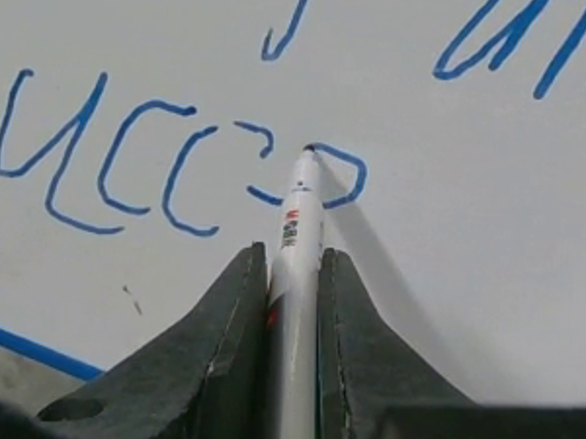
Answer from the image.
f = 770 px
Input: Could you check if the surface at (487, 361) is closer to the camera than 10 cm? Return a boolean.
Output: false
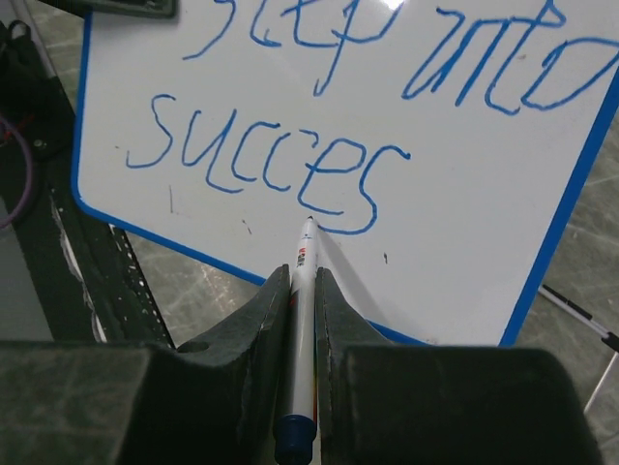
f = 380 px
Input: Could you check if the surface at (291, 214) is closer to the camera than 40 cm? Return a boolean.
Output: true
